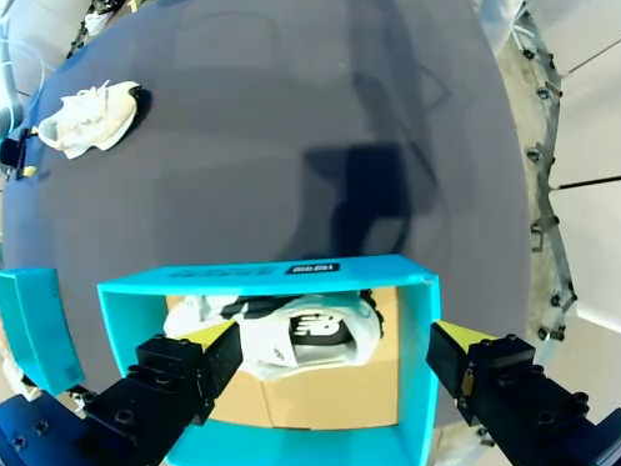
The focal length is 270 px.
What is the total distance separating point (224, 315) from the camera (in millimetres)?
292

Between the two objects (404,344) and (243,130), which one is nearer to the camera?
(404,344)

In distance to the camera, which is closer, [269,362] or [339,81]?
[269,362]

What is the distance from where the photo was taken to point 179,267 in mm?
356

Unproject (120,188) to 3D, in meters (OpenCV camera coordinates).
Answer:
(-0.349, -0.077, 0.386)

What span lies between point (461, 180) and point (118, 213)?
0.57 meters

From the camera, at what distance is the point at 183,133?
36.9cm

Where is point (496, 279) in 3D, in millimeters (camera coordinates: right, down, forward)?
(279, 73, 324)

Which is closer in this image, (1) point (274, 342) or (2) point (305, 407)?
(1) point (274, 342)

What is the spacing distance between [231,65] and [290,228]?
0.29 metres

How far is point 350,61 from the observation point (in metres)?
0.34

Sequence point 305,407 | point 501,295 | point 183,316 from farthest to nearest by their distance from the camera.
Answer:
point 305,407, point 501,295, point 183,316

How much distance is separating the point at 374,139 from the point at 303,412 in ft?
1.42

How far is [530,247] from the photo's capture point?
12.42 inches

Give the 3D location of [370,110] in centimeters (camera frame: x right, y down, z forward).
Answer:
(8.2, -17.3, 33.8)

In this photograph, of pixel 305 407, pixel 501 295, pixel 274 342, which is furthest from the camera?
pixel 305 407

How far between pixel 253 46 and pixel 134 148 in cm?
27.1

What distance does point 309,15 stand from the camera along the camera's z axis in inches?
13.46

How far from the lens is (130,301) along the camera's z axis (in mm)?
292

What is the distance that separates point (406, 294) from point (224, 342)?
0.24 metres

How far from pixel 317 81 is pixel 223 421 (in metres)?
0.59

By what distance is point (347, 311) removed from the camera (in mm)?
254

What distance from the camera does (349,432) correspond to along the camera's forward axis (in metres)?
0.34
